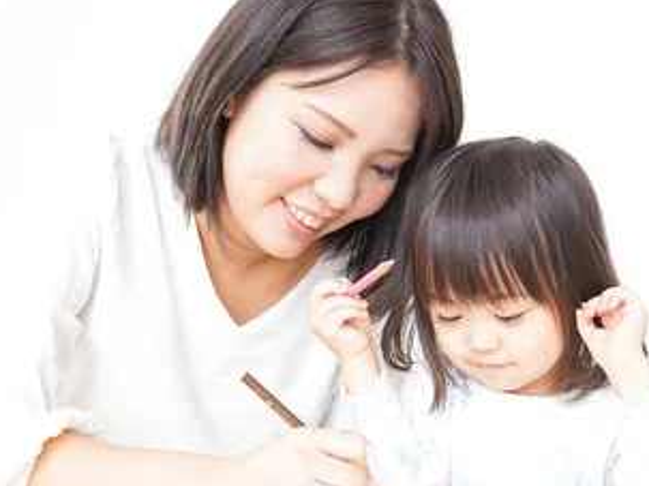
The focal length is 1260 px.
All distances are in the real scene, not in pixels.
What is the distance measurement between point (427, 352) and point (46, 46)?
2.73 meters

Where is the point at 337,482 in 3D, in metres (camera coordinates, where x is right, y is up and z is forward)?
(0.01, -0.18, 0.94)

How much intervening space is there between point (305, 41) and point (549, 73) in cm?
218

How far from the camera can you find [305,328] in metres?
1.50

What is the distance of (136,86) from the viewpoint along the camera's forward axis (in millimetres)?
3811

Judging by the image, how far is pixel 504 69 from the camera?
338cm

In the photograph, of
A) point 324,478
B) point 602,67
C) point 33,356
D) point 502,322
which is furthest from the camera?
point 602,67

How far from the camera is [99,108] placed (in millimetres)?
3842

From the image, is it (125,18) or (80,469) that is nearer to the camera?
(80,469)

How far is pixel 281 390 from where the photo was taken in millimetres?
1489

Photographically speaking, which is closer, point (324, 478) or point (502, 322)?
point (324, 478)

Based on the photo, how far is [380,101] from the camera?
1.24 meters

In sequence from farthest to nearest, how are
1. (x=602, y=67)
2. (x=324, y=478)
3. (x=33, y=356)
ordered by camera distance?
(x=602, y=67), (x=33, y=356), (x=324, y=478)

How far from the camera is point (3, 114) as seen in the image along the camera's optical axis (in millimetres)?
3904

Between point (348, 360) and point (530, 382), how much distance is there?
0.74 ft

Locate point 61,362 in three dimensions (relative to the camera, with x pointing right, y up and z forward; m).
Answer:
(-0.26, -0.12, 1.24)

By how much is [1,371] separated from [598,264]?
0.65m

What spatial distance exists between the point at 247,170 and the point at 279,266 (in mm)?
244

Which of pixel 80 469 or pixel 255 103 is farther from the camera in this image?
pixel 255 103

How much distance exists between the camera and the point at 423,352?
1.49 m

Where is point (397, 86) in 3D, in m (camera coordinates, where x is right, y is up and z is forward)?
(0.07, 0.16, 1.26)

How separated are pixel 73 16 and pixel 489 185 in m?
2.77

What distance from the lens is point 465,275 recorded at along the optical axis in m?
1.34
